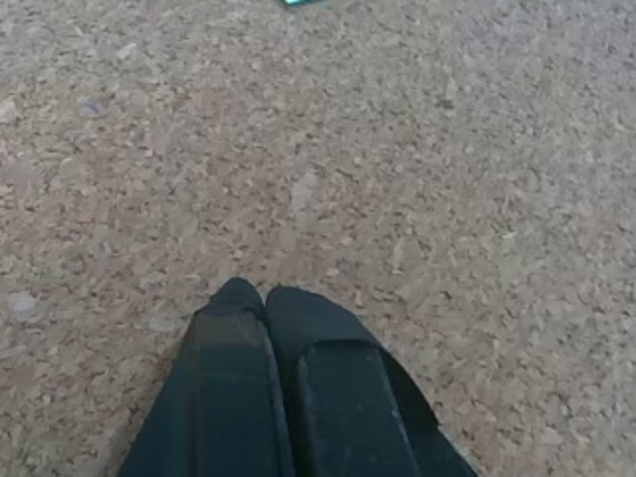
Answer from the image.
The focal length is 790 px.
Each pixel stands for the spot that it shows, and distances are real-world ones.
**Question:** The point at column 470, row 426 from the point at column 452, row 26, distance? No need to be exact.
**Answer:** about 84 millimetres

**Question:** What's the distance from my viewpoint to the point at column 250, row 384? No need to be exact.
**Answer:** about 75 millimetres

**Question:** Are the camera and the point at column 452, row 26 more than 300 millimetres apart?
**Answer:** no

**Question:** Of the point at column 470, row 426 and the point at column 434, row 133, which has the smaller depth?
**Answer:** the point at column 470, row 426

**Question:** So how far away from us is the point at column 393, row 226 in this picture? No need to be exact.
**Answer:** about 122 millimetres

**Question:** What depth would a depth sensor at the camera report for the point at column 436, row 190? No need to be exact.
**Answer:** about 129 millimetres

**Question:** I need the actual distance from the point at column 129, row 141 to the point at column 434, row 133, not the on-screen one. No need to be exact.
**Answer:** about 52 millimetres

